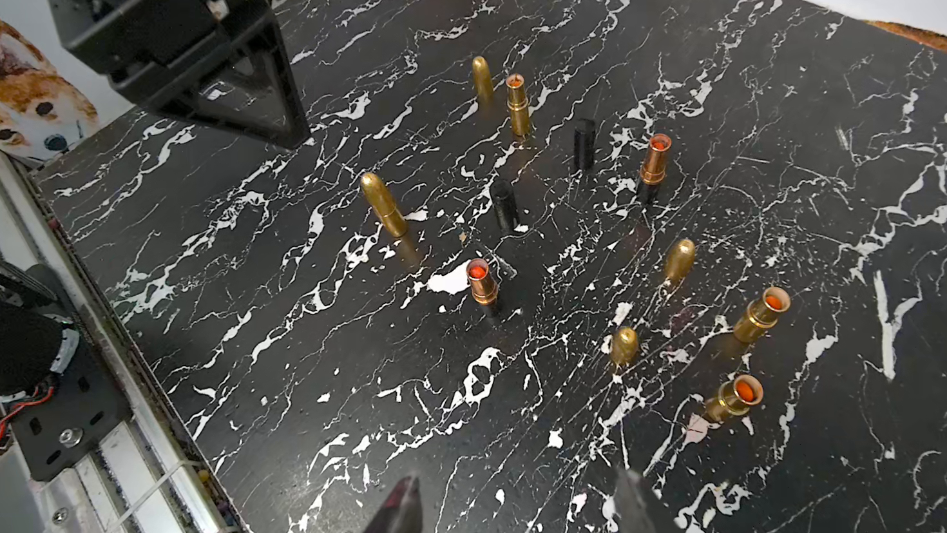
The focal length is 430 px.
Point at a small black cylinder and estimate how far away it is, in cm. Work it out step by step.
Pixel: (585, 127)
Edge pixels: (582, 170), (586, 118)
Size in the image = √((586 - 582)² + (170 - 118)²) = 52 px
Real size ≈ 4.5 cm
Distance from the camera = focal length · real size / size in the image = 430 · 4.5 / 52 = 37.2 cm
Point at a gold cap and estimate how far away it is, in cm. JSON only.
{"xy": [375, 189], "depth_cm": 35.1}
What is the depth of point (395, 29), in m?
0.532
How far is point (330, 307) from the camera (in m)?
0.373
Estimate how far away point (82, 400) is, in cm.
34.4
